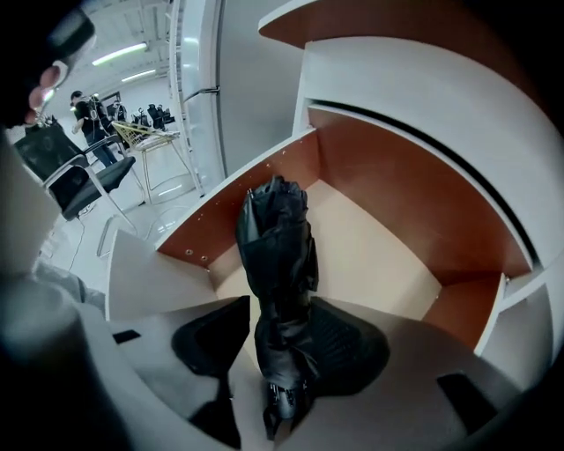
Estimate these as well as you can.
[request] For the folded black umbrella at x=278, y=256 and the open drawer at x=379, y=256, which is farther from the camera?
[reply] The open drawer.
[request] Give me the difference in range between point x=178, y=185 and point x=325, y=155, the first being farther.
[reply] 81.8 cm.
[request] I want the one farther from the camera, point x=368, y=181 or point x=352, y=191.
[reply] Point x=352, y=191.
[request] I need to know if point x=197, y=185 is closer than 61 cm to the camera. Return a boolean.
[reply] False
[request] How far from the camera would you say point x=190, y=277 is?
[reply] 16.3 cm.
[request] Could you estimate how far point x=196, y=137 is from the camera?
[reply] 47.2 cm.
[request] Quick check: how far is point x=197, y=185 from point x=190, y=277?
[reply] 95.1 cm.
